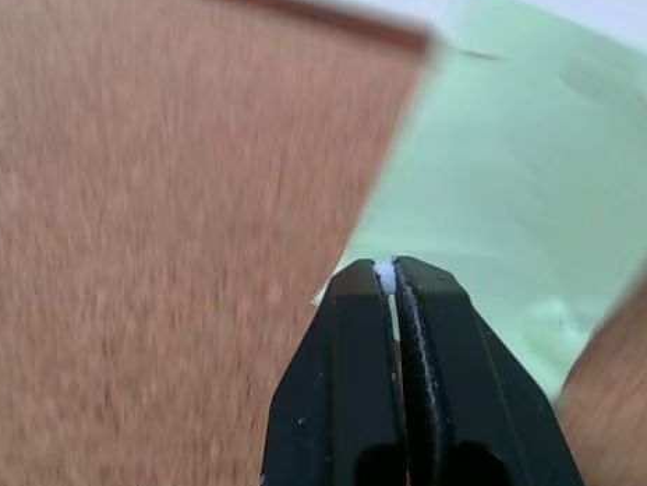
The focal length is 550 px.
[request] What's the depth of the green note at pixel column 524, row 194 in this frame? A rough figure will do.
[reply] 125 mm.
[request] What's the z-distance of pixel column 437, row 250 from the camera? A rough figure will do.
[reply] 123 mm.
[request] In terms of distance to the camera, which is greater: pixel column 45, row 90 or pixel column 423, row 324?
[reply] Pixel column 45, row 90.
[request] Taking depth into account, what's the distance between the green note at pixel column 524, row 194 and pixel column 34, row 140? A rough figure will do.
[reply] 147 mm.
